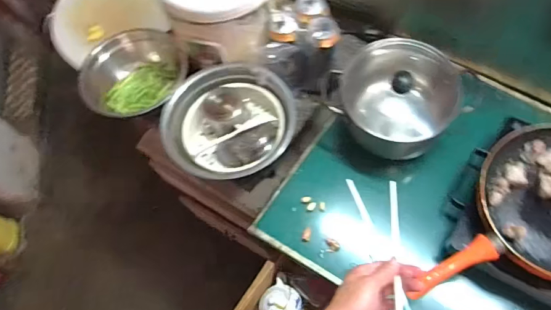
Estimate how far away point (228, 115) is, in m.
0.77
